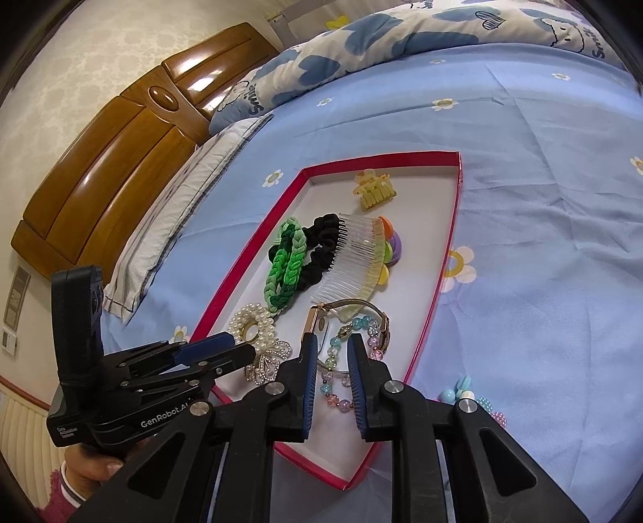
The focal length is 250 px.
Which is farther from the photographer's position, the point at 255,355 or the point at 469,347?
the point at 255,355

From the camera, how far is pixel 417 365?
0.142 metres

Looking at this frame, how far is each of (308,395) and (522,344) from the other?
0.133 meters

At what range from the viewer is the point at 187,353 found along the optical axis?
0.179 m

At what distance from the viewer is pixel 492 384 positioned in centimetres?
11.3

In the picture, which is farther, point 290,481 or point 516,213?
point 516,213

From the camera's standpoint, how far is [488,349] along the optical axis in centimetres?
12.6

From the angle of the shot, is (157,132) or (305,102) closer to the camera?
(305,102)

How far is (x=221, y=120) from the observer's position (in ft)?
2.505

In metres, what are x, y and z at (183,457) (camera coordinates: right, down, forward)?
(-0.038, 0.048, 0.045)

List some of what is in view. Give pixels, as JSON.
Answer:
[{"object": "beaded bracelet", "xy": [341, 362]}]

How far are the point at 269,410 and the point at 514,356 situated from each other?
0.141 m

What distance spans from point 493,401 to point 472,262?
0.102m

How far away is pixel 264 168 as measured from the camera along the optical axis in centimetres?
45.4

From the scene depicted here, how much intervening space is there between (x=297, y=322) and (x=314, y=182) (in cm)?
20.6

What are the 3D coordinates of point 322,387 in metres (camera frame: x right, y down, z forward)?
(-0.003, 0.080, 0.166)

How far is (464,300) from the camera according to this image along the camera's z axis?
0.152 m

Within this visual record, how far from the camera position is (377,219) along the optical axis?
0.181 m
